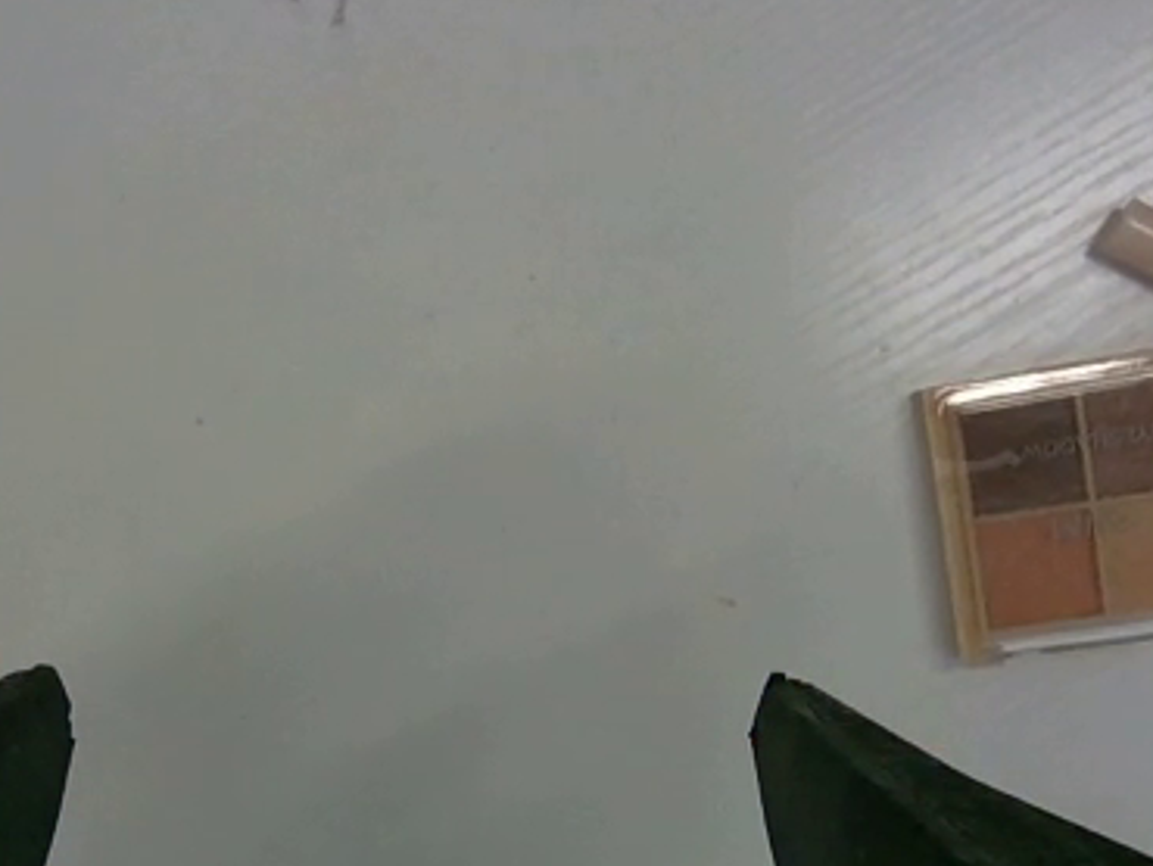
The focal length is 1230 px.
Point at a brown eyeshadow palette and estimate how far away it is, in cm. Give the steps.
Pixel: (1098, 490)
Edges: (1079, 367), (1118, 638)
Size in pixels = sqrt((1118 - 1079)**2 + (638 - 367)**2) = 274 px
Real size ~ 6.4 cm
Depth = focal length * real size / size in pixels = 1230 * 6.4 / 274 = 28.7 cm
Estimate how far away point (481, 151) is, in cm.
30.7
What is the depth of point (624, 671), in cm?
31.5
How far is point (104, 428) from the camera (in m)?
0.339
